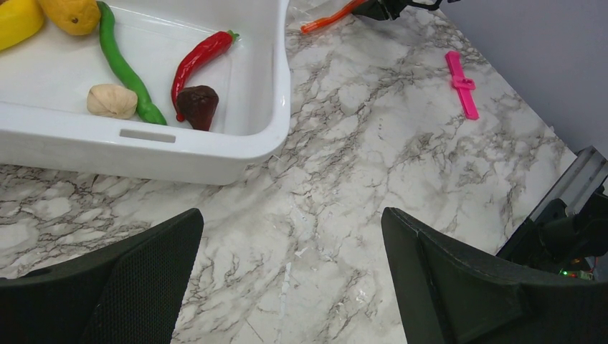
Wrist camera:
Operator: How far left/right must the TCP travel to sit in line with the white tub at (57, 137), in inches?
Robot: From here, 6.4 inches left.
Operator: Estimate the left/right move needed to align the gripper with the red chili. Use inches.
Robot: 4.6 inches left, more or less.
Operator: Tool tip moves 4.7 inches along its heading. Still short of the white tub afterwards? (yes/no)
Robot: no
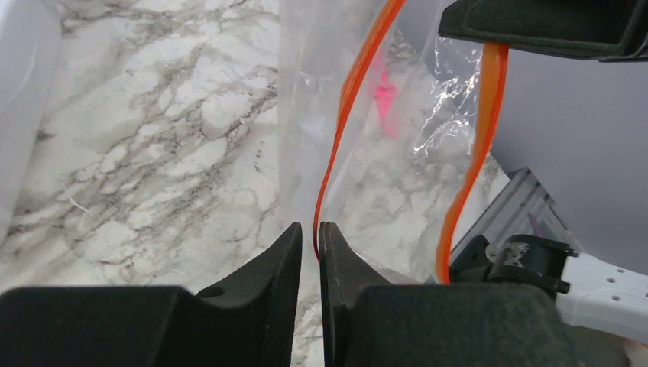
Operator: How far left/right must the TCP travel to sit in line with the white tub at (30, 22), in inches?
Robot: From here, 8.1 inches left.
Operator: Tool tip moves 3 inches along its heading. Still short of the white tub afterwards? (yes/no)
Robot: yes
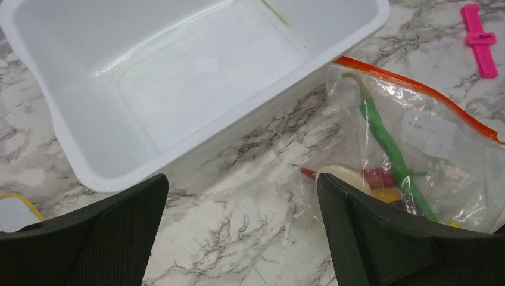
Operator: How far left/right must the TCP travel to sit in line with the long green pod, in inches?
Robot: From here, 7.4 inches right.
Operator: Tool tip moves 1.5 inches along its heading. Still short of the long green pod afterwards? (yes/no)
Robot: yes
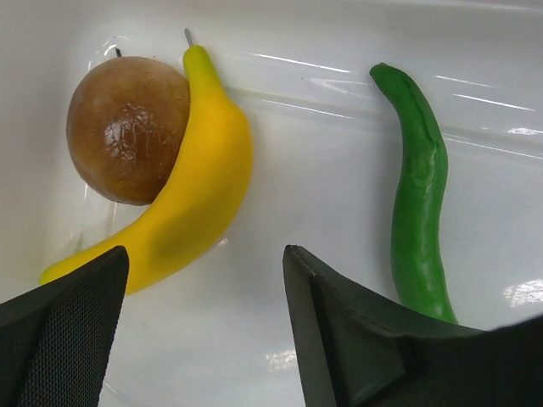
Operator: How far left/right must the TCP travel to sit in line with the banana, in inches?
Robot: From here, 0.4 inches left.
Operator: Tool tip moves 0.33 inches along its heading. Still short of the banana afterwards? (yes/no)
Robot: yes
